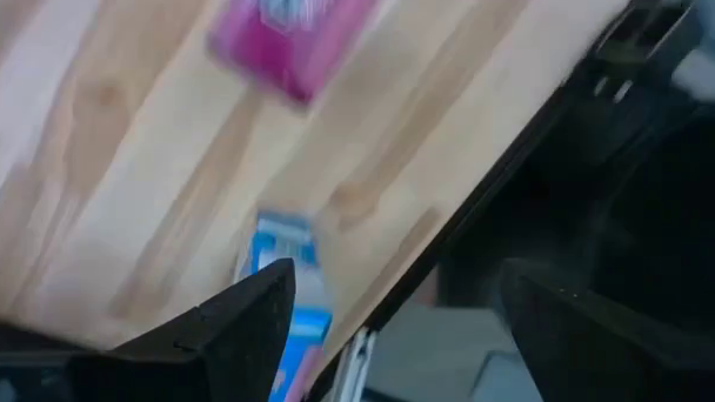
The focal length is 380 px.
Could you estimate how far the point at <148, 214> is from the camera? (Unit: mm) Just the number.
268
Could you estimate how far the point at <215, 386> is from the camera? (Unit: mm) Just the number.
62
Could you estimate how far the point at <625, 73> is from the camera? (Unit: mm) Just the number.
261
Could you estimate how far the point at <385, 183> is from the camera? (Unit: mm) Just the number.
303
Could you estimate how far the point at <373, 33> is from the camera? (Unit: mm) Just the number.
257
Could you estimate how far the point at <559, 85> is from the camera? (Unit: mm) Just the number.
306
What is the distance between the camera and the point at <419, 248>? (Unit: mm) Just the number.
336
The point at <215, 386> is how far from the point at <385, 183>? (Unit: mm) Just the number.
249
